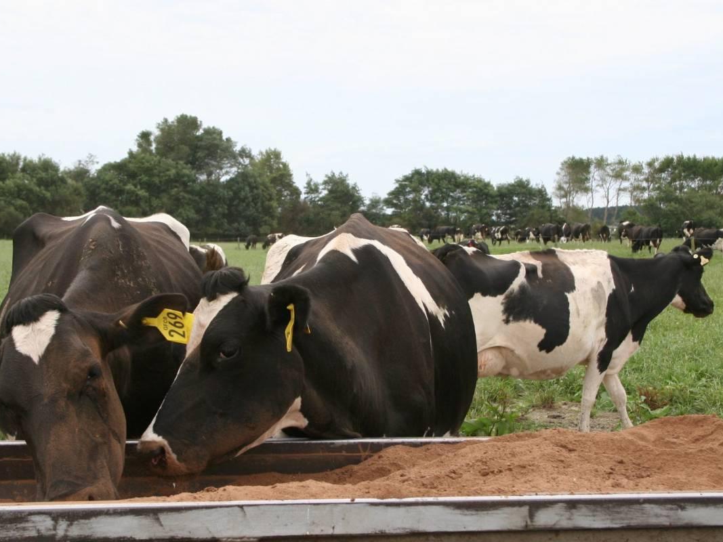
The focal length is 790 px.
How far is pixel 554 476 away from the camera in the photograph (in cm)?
243

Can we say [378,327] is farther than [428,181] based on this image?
No

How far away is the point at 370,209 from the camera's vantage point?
75.8 metres

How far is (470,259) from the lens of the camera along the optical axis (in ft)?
23.9

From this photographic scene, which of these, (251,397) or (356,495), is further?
(251,397)

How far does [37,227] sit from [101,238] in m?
1.75

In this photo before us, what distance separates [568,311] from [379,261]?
342 cm

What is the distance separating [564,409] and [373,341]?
4.34 meters

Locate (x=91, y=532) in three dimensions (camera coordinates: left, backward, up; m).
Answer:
(0.64, -1.87, -0.62)

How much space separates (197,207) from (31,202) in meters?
13.7

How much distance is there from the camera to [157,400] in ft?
15.5

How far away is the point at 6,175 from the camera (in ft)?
228

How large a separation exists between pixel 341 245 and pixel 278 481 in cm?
174

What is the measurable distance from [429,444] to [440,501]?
1180 millimetres

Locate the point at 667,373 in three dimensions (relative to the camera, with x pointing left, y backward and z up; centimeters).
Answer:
(-328, -854, -110)

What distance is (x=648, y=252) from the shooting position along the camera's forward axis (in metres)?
41.0

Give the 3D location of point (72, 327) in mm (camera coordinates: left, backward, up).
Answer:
(1241, -3382, -243)

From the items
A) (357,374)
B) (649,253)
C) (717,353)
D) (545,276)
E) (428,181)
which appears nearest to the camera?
(357,374)

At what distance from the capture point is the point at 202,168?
78.1 metres

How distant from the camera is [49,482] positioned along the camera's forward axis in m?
2.86

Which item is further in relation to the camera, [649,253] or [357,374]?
[649,253]

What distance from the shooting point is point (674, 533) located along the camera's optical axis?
2.06 metres

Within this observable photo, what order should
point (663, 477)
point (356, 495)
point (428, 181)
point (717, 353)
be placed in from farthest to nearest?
point (428, 181) → point (717, 353) → point (663, 477) → point (356, 495)
